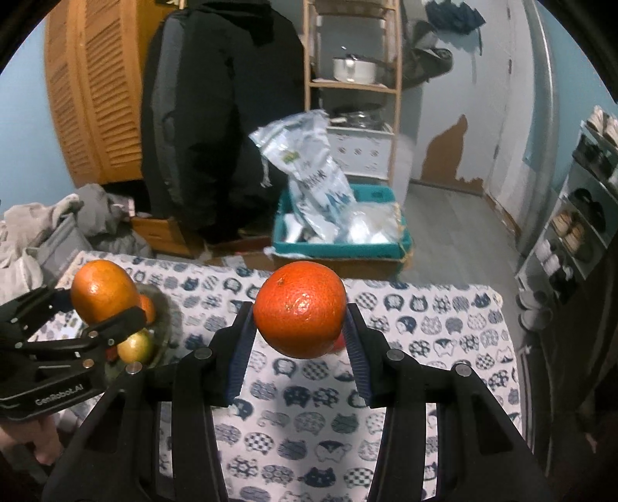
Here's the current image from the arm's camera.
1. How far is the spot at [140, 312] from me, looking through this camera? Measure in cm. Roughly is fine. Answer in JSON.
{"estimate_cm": 14}
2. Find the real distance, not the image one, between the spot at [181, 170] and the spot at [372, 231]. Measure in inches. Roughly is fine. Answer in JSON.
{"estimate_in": 21}
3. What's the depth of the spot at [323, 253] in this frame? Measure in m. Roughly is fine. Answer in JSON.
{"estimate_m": 0.58}
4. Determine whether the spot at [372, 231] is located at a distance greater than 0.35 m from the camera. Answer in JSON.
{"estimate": true}
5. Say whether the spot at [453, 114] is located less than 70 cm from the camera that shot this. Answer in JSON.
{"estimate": false}
